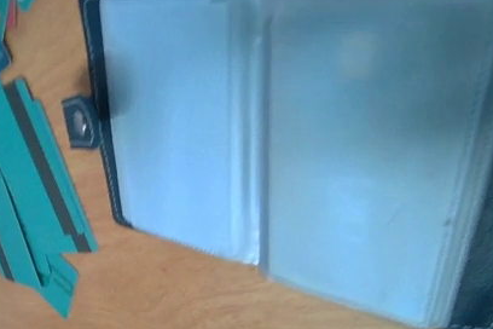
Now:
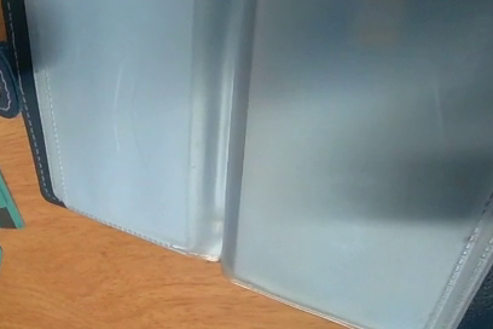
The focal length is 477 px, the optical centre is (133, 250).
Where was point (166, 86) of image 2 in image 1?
[209, 120]
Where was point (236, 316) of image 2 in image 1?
[276, 319]
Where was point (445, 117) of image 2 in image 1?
[414, 127]
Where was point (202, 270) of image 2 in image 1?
[246, 277]
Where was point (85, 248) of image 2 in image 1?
[148, 266]
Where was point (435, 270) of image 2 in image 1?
[428, 253]
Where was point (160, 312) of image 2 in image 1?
[211, 321]
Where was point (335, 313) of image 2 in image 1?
[353, 301]
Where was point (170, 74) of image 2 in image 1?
[212, 111]
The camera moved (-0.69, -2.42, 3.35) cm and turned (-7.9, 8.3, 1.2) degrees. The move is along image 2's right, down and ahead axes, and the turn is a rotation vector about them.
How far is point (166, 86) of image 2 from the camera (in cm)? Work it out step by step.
In image 1: (209, 120)
Lens distortion: small
With the camera's turn undone = (209, 120) rotated by (7.9, -8.3, -1.2) degrees = (138, 47)
Parallax in y = 47 − 86 = -39 px
Pixels from centre = 47 − 250 = -203 px
Depth = (focal length × move down − pixels from centre × move ahead) / parallax = (477 × (-2.42) − (-203) × 3.35) / (-39) = (-1154.34 − (-680.05)) / (-39) = -474.29 / (-39) = 12.2 cm
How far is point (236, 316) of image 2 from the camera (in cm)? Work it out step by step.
In image 1: (276, 319)
Lens distortion: small
With the camera's turn undone = (276, 319) rotated by (7.9, -8.3, -1.2) degrees = (203, 249)
Parallax in y = 249 − 316 = -67 px
Pixels from centre = 249 − 250 = -1 px
Depth = (focal length × move down − pixels from centre × move ahead) / parallax = (477 × (-2.42) − (-1) × 3.35) / (-67) = (-1154.34 − (-3.35)) / (-67) = -1150.99 / (-67) = 17.2 cm
